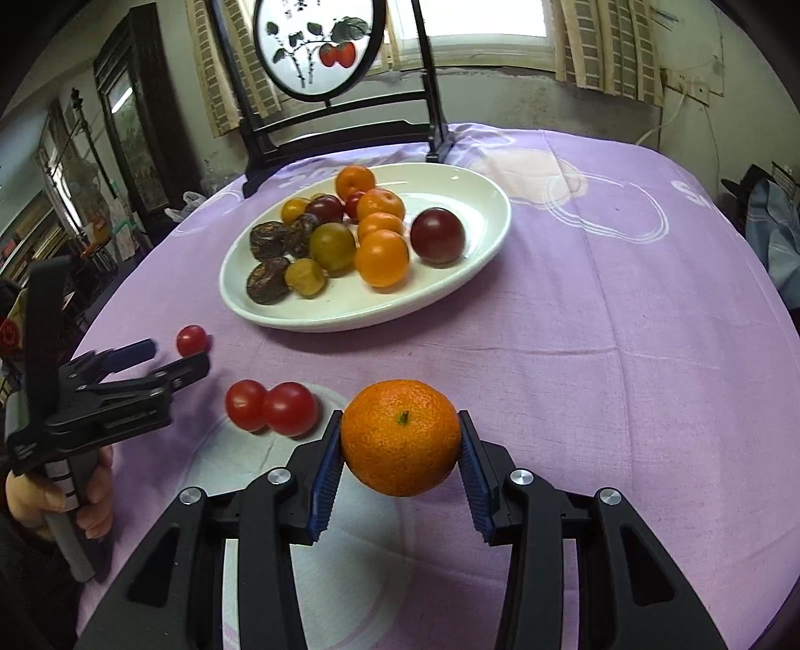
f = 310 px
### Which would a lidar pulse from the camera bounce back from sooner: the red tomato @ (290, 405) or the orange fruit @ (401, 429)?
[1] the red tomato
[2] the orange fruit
[2]

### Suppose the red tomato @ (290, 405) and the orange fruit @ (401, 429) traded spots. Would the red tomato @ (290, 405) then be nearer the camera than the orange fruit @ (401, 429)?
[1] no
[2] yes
[2]

